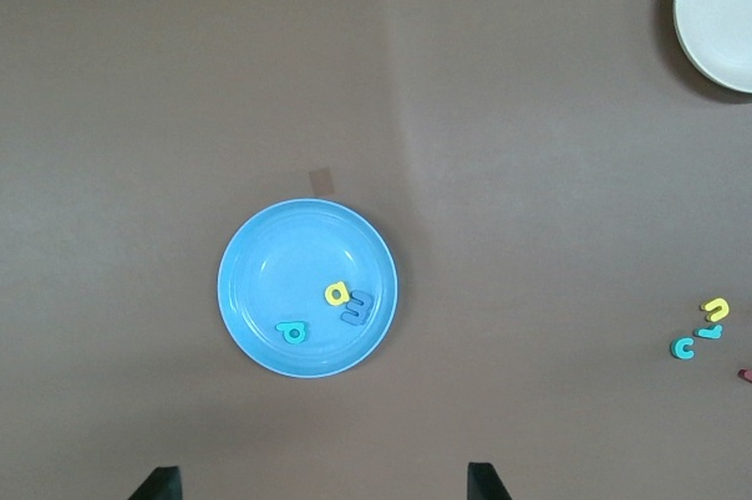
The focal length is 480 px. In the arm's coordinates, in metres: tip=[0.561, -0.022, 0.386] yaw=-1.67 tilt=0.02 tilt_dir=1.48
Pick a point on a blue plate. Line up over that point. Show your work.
Blue plate: at (305, 245)
Where the gripper would land: (354, 316)
Gap right in the image ≈ -0.054 m
Gap up in the image ≈ 0.081 m
Image right, in the arm's axes = (cos(yaw), sin(yaw)) = (cos(-1.67), sin(-1.67)) = (-0.099, -0.995)
Image up, in the arm's axes = (-sin(yaw), cos(yaw)) = (0.995, -0.099)
Move = gap right · image right + gap up · image up = -0.054 · (-0.099, -0.995) + 0.081 · (0.995, -0.099) = (0.086, 0.046) m
Target = tip + move = (0.561, -0.022) + (0.086, 0.046) = (0.647, 0.024) m
Length of the move = √(0.086² + 0.046²) = 0.098 m
Lined up to begin with (within 0.02 m)? 0.098 ≥ 0.02, so no
